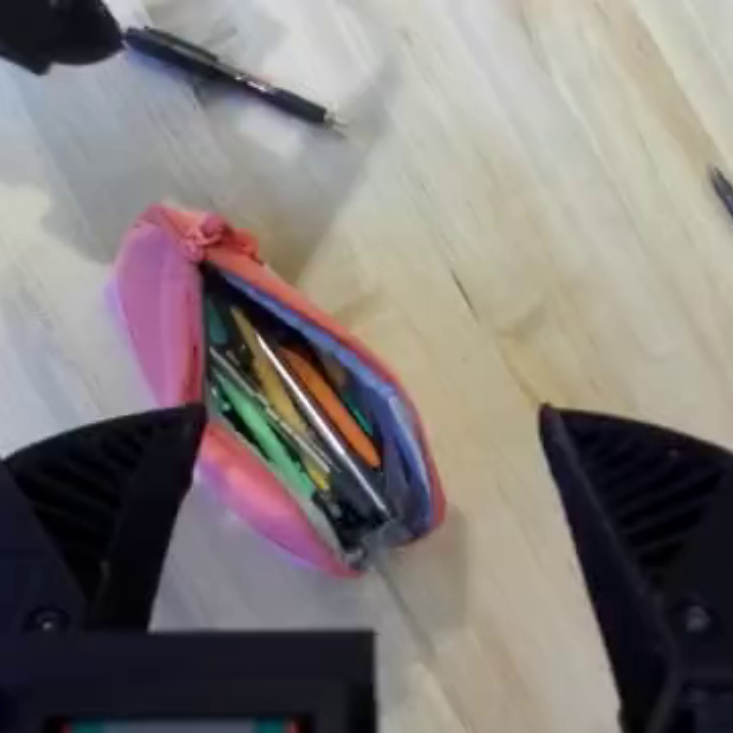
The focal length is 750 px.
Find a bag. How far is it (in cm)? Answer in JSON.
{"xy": [245, 353], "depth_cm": 40.3}
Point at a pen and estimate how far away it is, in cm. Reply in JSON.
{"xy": [163, 47], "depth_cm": 44.4}
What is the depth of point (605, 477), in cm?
14.7
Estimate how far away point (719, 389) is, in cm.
50.8
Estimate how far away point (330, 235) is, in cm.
46.2
